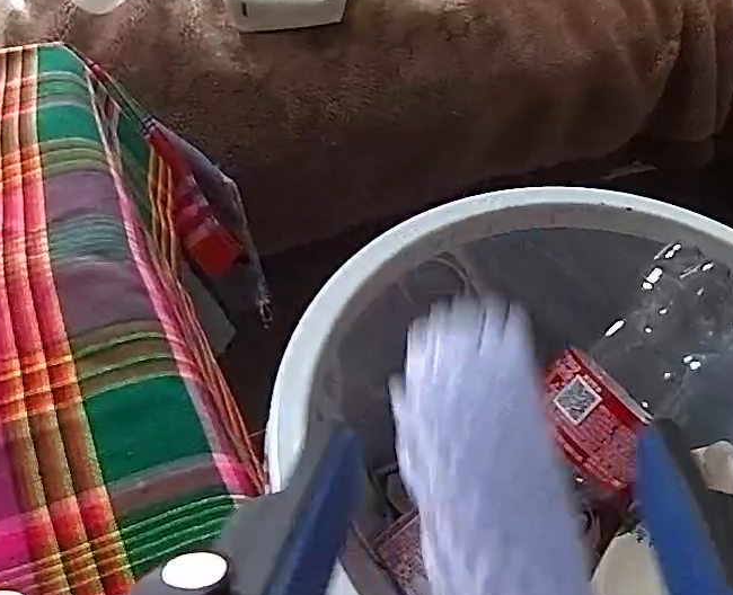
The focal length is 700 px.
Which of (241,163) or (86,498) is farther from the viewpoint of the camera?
(241,163)

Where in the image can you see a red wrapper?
[589,413]

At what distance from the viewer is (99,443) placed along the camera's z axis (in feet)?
0.675

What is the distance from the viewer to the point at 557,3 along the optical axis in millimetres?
589

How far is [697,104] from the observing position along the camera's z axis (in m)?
0.669

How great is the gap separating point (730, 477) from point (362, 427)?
155 millimetres

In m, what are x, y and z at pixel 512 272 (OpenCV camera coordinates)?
(0.064, -0.011, 0.302)

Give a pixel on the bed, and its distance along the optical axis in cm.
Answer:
(510,53), 56.7 cm

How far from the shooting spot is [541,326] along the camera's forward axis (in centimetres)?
32.1

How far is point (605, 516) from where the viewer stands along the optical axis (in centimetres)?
27.7

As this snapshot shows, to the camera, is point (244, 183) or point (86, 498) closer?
point (86, 498)

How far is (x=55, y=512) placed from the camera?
189 mm

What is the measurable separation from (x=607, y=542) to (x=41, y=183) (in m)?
0.295

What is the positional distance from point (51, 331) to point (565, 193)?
0.709 ft

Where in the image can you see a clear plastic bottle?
(680,321)

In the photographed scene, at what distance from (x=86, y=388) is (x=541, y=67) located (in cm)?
49.5

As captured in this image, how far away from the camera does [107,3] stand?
540mm

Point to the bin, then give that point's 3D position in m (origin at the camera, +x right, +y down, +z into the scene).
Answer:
(299,367), at (-0.022, 0.023, 0.226)

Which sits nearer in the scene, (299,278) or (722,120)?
(299,278)

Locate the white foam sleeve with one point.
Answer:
[510,593]

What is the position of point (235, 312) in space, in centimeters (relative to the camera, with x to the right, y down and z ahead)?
(-10.1, 1.2, 52.7)

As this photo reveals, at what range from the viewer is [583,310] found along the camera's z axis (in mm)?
316
